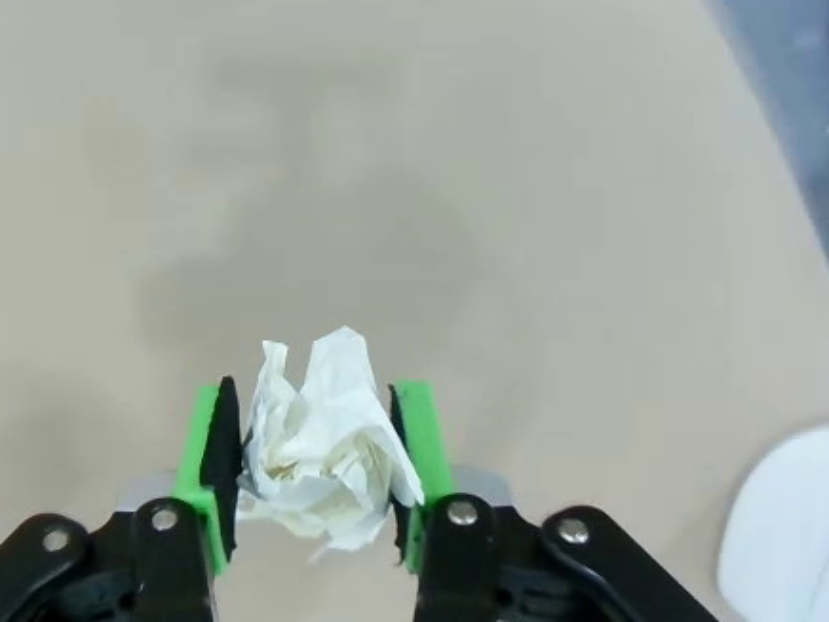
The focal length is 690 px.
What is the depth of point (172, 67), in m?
0.298
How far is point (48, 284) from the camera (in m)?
0.302
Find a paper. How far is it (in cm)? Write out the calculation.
Location: (326, 457)
Edge pixels: (246, 458), (394, 429)
Size in the image = √((394 − 246)² + (458 − 429)²) = 151 px
Real size ≈ 2.9 cm
Distance = focal length × real size / size in the image = 690 × 2.9 / 151 = 13.3 cm
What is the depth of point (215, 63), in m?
0.299
